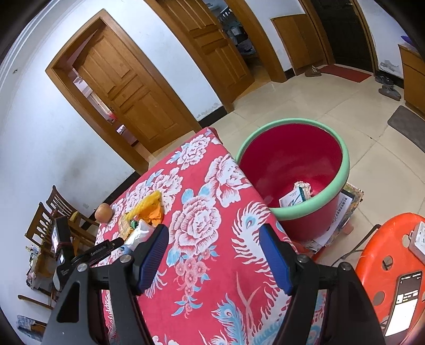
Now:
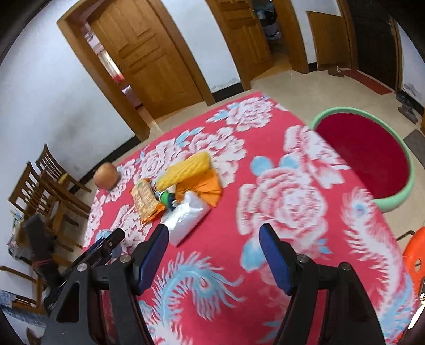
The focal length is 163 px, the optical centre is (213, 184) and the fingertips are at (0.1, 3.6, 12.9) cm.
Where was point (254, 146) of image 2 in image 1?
[187, 181]
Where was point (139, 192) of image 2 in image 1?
[121, 222]
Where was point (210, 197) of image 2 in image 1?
[156, 221]
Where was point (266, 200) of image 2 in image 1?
[184, 220]
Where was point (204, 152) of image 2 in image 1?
[160, 190]
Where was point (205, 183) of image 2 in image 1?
[153, 212]
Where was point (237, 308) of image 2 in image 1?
[163, 290]
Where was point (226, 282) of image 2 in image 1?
[158, 273]
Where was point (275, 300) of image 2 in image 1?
[181, 285]
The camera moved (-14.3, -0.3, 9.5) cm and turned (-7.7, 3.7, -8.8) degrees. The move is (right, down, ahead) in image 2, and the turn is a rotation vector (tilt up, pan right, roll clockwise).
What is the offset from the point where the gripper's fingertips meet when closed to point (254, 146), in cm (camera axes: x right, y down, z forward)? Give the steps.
Match in image 1: (187, 181)
Lens distortion: small
Without the rotation = (187, 181) rotated by (7.7, -3.7, 8.8) degrees = (178, 154)
Parallax in x = 178 - 254 = -76 px
Pixels from centre = 178 - 213 = -35 px
Depth = (focal length * move right - pixels from centre * move ahead) / parallax = (163 * (-14.3) - (-35) * 9.5) / (-76) = (-2330.9 - (-332.5)) / (-76) = -1998.4 / (-76) = 26.3 cm
Right of the camera ≈ 6.8 cm
Down from the camera ≈ -6.4 cm
Offset = (right, down, depth) - fingertips = (6.8, -6.4, 26.3) - (0.1, 3.6, 12.9) = (6.7, -10.0, 13.4) cm
Would the fingertips close on that exact spot? no
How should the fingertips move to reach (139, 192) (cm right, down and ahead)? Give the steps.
Match in image 1: (121, 222)
Lens distortion: too large to triangulate
Depth by eye ≈ 26.9 cm
Right of the camera ≈ -13.3 cm
Down from the camera ≈ 1.4 cm
Offset = (right, down, depth) - fingertips = (-13.3, 1.4, 26.9) - (0.1, 3.6, 12.9) = (-13.4, -2.2, 14.0) cm
Would the fingertips close on that exact spot? no
